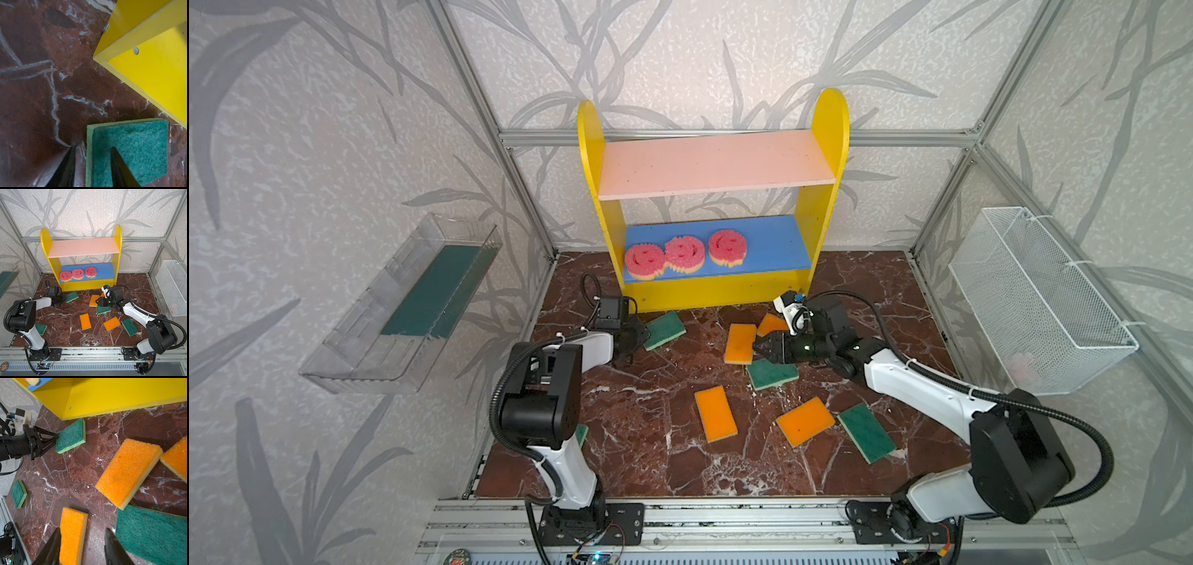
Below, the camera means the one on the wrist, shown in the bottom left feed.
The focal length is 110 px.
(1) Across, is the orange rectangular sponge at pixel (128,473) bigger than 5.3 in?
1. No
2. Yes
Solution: 1.
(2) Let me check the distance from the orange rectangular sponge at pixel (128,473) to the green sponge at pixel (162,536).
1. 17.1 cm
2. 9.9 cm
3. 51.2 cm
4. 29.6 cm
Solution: 2.
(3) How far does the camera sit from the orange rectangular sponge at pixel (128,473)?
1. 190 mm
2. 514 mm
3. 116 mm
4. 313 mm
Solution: 1.
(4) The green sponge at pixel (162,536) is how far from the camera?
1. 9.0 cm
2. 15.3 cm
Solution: 2.
